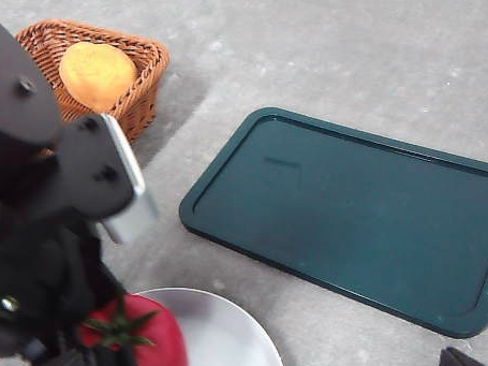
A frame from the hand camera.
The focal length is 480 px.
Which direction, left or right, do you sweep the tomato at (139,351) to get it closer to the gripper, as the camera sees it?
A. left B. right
B

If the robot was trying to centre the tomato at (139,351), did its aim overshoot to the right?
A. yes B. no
A

